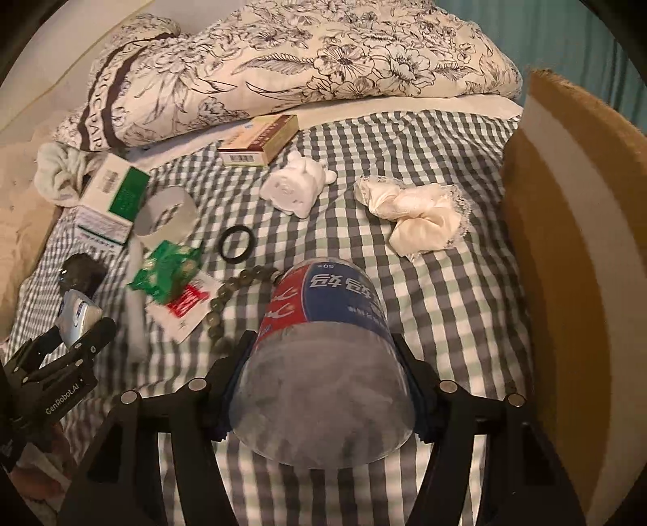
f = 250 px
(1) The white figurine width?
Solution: 44 mm
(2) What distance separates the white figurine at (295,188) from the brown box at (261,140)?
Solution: 128 mm
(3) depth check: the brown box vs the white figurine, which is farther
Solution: the brown box
